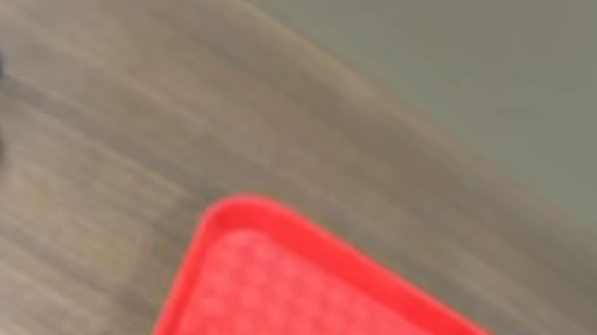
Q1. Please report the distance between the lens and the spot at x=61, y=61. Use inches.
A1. Approximately 17.3 in.

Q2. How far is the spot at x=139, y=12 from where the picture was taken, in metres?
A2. The depth is 0.514 m.

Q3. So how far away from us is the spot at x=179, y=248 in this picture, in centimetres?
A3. It's about 40.3 cm away.

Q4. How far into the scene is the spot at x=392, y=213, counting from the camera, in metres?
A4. 0.535 m or so.

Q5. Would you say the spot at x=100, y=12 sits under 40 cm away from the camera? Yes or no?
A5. no

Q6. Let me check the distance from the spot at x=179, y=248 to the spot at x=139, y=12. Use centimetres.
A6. They're about 19.0 cm apart.

